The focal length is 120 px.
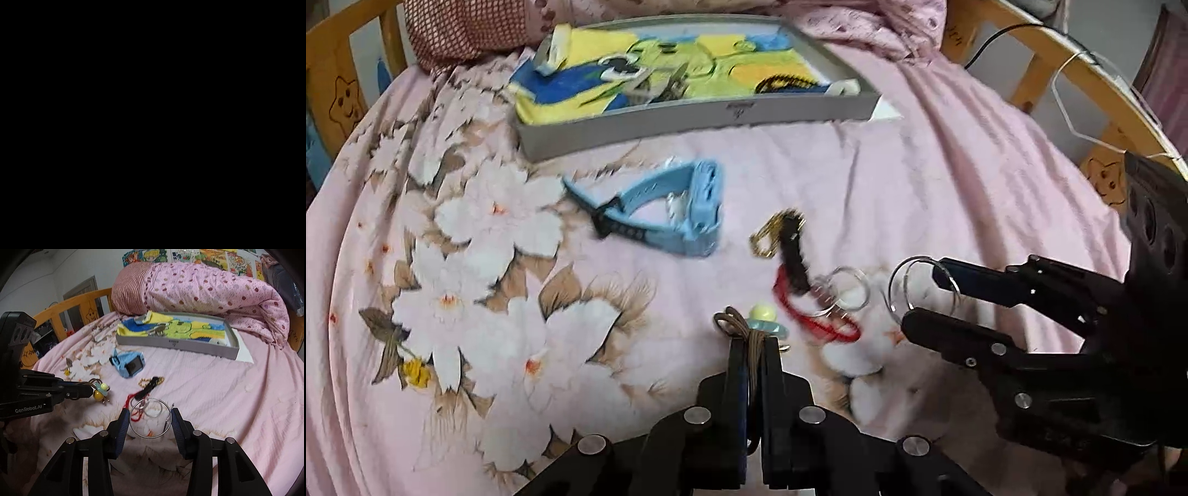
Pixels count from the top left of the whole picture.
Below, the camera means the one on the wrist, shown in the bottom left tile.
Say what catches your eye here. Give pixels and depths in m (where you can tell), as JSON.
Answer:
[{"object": "smaller silver ring", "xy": [154, 410]}, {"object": "green flower charm", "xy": [101, 388], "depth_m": 0.164}, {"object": "large silver bangle", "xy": [150, 437]}, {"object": "rolled pink quilt", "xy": [209, 291], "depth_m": 0.290}]

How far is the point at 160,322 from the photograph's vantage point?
433mm

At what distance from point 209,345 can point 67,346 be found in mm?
475

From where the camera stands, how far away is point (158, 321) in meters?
0.443

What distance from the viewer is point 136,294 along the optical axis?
44.2cm

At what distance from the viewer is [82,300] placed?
0.436 meters

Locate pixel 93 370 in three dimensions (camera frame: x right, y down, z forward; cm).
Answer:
(-13.6, -2.5, 25.9)

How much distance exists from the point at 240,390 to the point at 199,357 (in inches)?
4.71

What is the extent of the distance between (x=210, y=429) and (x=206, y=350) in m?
0.184

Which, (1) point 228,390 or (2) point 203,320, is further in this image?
(2) point 203,320

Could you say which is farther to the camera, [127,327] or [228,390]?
[127,327]

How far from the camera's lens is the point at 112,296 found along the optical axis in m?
0.514

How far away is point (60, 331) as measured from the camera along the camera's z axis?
395 millimetres

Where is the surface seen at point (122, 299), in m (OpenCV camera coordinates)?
(-0.144, -0.428, 0.485)

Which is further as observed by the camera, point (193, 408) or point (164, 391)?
point (164, 391)

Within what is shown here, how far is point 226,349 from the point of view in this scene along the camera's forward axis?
218 mm

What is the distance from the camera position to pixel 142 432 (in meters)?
0.147

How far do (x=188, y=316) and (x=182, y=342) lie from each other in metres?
0.248
